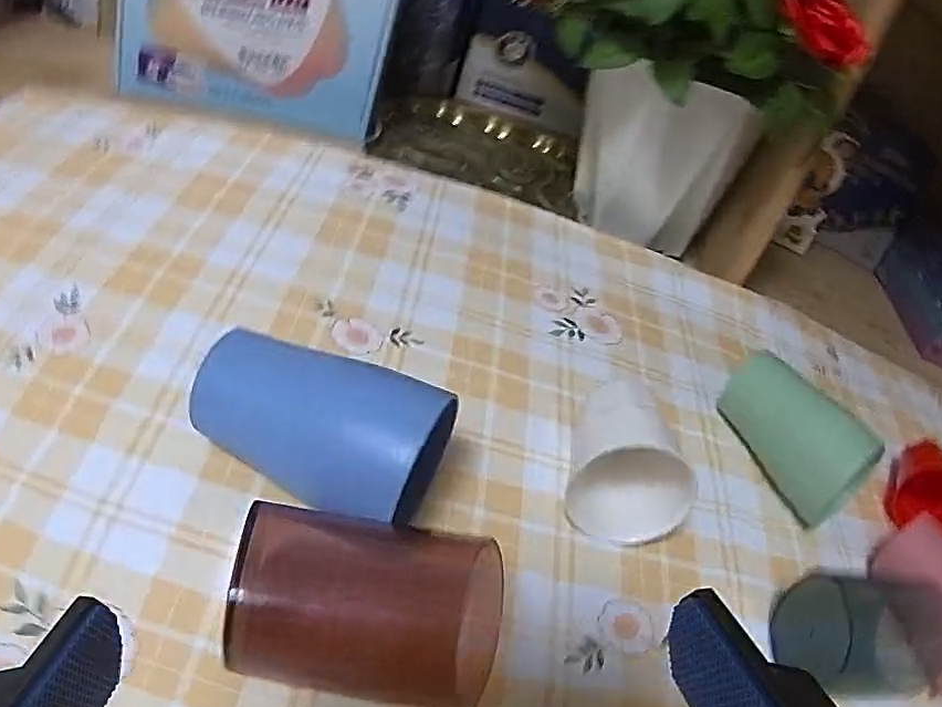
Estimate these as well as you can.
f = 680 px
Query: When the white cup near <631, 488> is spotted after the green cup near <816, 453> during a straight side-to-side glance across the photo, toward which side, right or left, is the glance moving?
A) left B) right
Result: A
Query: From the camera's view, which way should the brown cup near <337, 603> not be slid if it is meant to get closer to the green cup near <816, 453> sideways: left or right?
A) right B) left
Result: B
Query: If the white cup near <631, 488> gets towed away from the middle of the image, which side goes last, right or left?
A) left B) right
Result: A
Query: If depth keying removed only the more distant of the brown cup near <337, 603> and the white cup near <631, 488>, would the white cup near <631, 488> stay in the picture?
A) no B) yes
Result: A
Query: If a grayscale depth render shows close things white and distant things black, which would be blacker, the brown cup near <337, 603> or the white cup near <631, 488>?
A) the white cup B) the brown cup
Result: A
